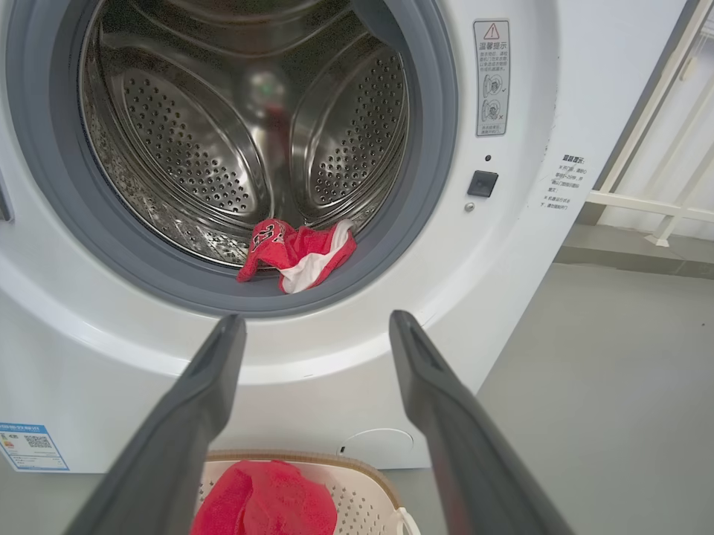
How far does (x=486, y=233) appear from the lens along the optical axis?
0.36m

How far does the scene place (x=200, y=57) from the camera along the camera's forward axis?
545 millimetres

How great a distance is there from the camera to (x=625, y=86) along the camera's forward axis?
0.29 metres

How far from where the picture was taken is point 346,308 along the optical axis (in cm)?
38.4

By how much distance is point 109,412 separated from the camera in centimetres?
38.3

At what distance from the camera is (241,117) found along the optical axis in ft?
1.98

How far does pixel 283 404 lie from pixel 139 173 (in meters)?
0.47

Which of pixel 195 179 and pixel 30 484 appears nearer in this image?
pixel 30 484

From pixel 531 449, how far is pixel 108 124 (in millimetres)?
920

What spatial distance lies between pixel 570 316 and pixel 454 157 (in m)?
0.99

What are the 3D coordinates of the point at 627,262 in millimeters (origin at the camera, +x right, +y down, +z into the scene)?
(1068, -17, 1469)

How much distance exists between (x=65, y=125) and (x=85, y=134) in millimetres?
40

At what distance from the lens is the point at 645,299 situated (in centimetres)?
127.7

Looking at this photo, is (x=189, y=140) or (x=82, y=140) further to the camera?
(x=189, y=140)

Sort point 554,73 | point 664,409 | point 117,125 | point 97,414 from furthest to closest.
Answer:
point 664,409 → point 117,125 → point 97,414 → point 554,73

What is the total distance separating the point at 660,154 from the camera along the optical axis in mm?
1465

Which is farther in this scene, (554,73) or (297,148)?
(297,148)

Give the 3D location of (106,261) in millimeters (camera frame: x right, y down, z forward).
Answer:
(-226, -6, 307)

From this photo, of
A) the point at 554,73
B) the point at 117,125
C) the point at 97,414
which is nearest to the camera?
the point at 554,73

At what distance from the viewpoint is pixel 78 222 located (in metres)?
0.29

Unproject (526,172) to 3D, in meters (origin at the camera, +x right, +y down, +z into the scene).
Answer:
(0.147, -0.082, 0.323)

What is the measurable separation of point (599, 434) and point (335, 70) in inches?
33.15

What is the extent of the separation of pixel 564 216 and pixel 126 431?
0.54 metres
